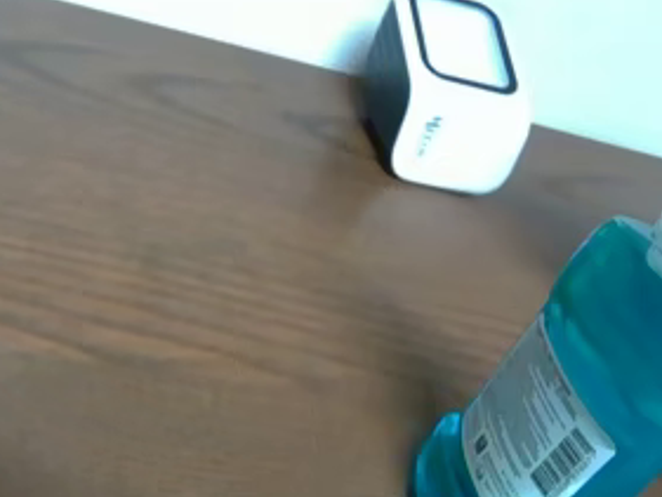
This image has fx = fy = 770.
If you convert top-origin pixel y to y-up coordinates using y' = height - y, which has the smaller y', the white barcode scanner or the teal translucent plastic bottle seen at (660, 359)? the teal translucent plastic bottle
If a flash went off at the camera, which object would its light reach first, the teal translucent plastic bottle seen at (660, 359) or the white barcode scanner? the teal translucent plastic bottle
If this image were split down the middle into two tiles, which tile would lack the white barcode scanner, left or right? left
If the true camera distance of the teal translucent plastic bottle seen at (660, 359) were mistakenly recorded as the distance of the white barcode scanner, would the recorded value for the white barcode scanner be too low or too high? too low
